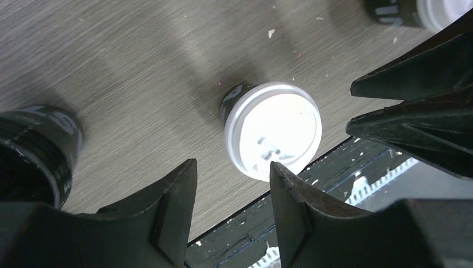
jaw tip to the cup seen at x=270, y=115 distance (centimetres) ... 6.2
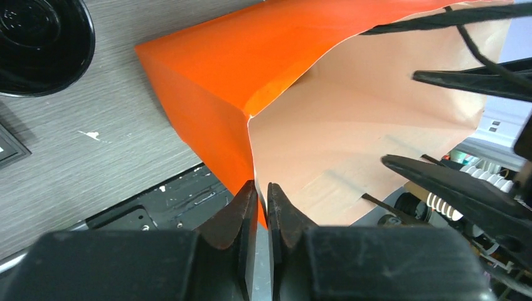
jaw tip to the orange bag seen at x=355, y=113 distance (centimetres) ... 19.5
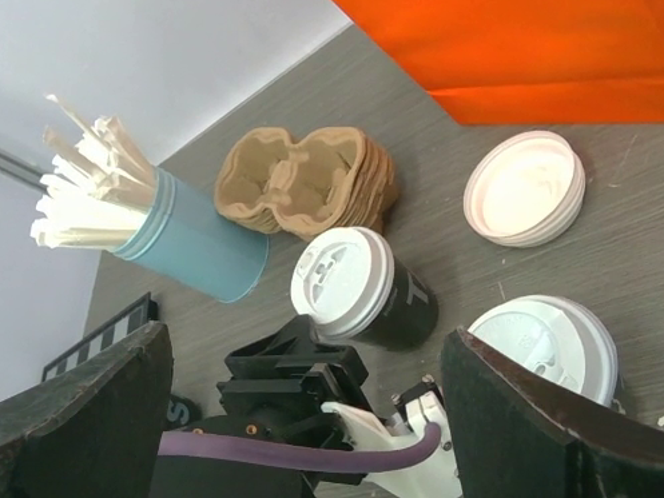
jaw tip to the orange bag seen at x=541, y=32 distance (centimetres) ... 32.0
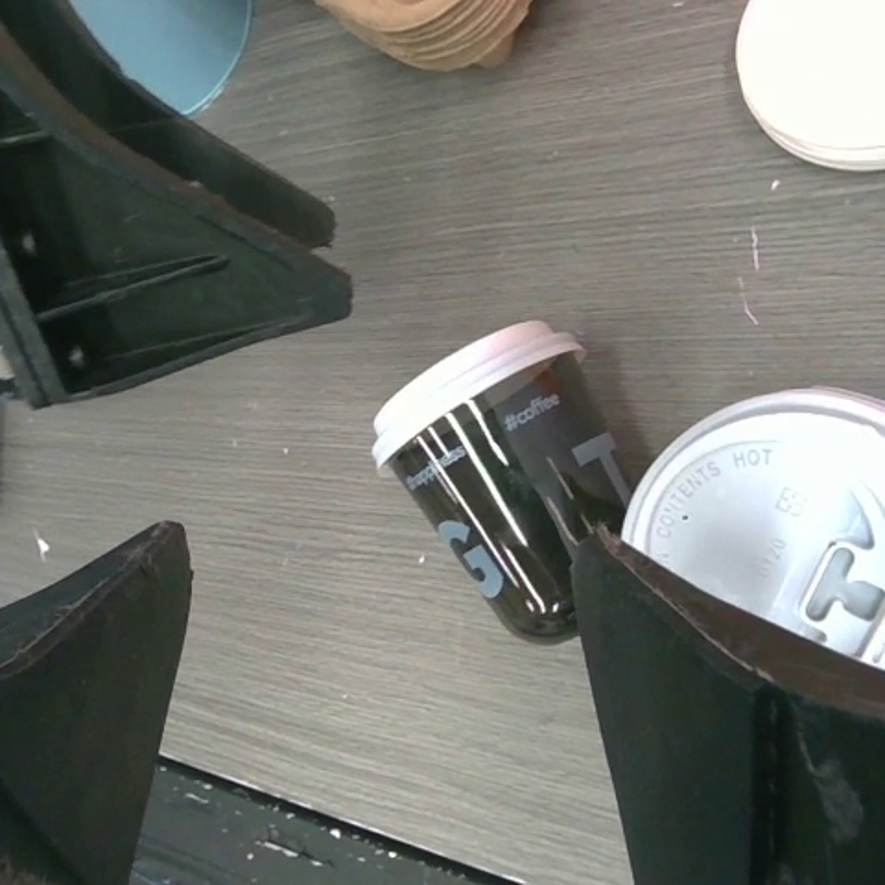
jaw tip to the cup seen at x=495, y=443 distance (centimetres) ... 12.7
